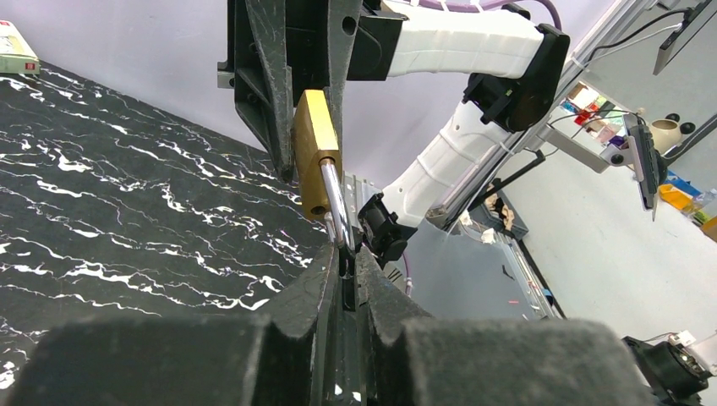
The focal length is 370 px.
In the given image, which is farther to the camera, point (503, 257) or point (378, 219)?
point (503, 257)

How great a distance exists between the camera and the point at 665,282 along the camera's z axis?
2.024 m

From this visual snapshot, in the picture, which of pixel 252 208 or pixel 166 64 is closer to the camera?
pixel 252 208

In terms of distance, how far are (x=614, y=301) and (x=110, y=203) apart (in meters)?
2.655

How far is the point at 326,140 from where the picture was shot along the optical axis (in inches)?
5.97

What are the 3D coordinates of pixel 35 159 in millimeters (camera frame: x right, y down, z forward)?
(-438, -65, 498)

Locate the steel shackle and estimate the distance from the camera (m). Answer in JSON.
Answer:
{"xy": [336, 203], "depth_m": 0.140}

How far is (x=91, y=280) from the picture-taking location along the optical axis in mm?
418

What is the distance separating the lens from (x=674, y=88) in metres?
2.566

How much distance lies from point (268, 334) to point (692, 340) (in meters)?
1.126

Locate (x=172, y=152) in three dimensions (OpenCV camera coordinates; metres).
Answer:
(-0.316, -0.095, 0.642)

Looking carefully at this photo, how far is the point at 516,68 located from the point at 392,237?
28.1 centimetres

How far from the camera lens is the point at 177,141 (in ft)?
2.199

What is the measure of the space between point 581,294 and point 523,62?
252.3 centimetres

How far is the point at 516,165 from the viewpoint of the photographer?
6.242 ft

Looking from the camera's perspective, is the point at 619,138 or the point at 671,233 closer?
the point at 671,233

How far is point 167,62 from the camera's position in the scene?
0.693m

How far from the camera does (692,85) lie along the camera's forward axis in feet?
8.124
